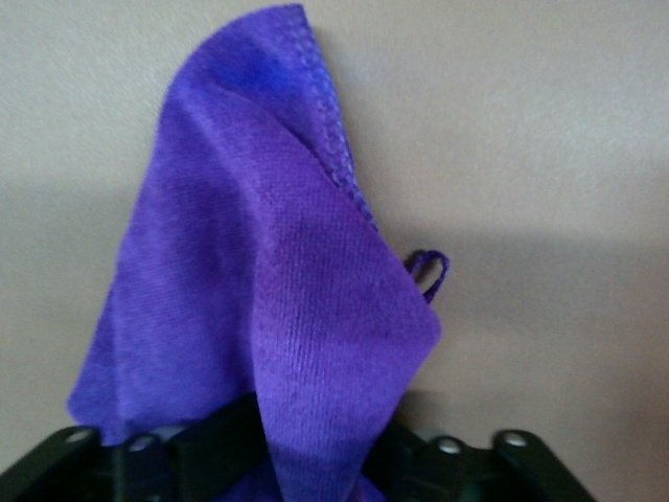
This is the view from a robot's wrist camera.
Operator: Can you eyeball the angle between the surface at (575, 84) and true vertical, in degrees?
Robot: 90
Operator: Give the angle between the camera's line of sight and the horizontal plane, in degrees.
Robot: 80
